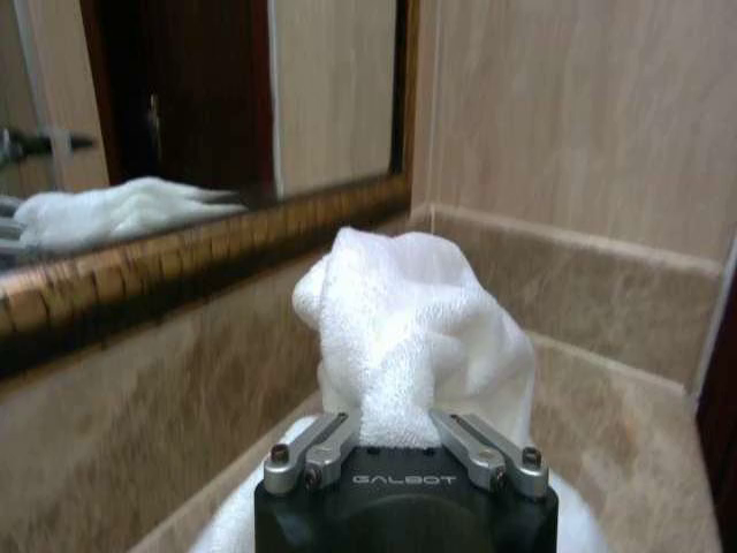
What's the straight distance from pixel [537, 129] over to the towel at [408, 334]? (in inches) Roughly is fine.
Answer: approx 16 inches
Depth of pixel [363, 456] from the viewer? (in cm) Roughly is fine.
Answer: About 14 centimetres from the camera.
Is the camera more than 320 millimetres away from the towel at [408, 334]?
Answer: No
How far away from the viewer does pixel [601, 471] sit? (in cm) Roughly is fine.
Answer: 33 centimetres, roughly.
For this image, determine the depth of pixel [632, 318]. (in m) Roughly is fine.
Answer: The depth is 0.46 metres.
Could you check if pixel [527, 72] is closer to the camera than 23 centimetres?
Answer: No
